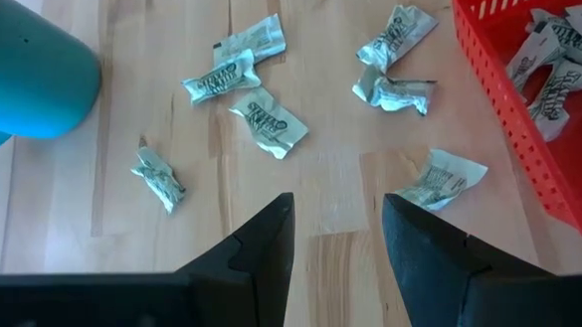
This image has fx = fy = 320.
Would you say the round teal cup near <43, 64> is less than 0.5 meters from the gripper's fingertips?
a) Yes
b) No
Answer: a) Yes
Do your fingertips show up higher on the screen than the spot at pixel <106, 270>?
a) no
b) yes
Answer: b) yes
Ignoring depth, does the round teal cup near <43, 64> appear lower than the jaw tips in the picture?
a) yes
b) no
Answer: b) no
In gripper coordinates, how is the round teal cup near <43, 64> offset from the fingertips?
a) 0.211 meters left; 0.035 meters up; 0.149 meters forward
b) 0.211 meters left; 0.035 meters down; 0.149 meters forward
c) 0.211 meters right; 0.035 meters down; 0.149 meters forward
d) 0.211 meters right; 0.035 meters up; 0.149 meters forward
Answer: a) 0.211 meters left; 0.035 meters up; 0.149 meters forward
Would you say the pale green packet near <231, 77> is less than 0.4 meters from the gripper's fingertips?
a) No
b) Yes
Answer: b) Yes
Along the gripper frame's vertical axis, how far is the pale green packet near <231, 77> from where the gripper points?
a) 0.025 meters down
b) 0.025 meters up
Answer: b) 0.025 meters up
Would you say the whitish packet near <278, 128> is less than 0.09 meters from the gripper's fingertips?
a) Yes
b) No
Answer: b) No
